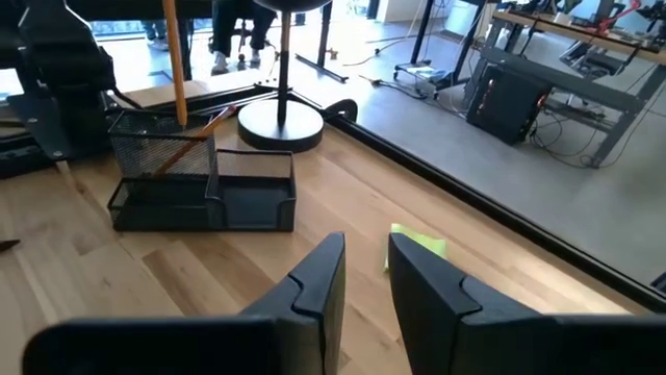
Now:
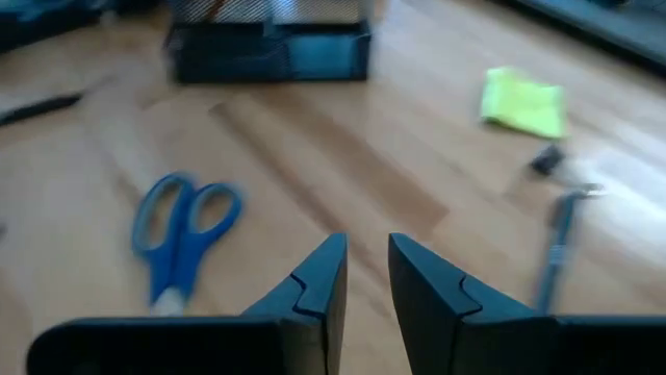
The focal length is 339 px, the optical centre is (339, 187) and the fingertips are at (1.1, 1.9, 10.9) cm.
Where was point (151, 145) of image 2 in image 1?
[80, 293]
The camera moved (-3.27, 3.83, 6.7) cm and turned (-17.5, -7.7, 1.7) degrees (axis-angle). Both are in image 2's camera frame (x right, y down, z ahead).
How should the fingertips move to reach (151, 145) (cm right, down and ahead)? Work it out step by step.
In image 1: (80, 293)
Lens distortion: small
Without the rotation = (80, 293) rotated by (17.5, 7.7, -1.7) degrees = (157, 188)
Disparity in y = 188 - 145 = 43 px
Pixels from centre = 188 - 187 = 1 px
Depth = (focal length * move down - pixels from centre * move ahead) / disparity = (339 * 3.83 - 1 * 6.7) / 43 = (1298.37 - 6.7) / 43 = 1291.67 / 43 = 30.0 cm
Right of the camera ≈ -16.8 cm
Down from the camera ≈ -3.8 cm
Offset = (right, down, depth) - fingertips = (-16.8, -3.8, 30.0) - (1.1, 1.9, 10.9) = (-17.9, -5.7, 19.1) cm
Between the fingers? no
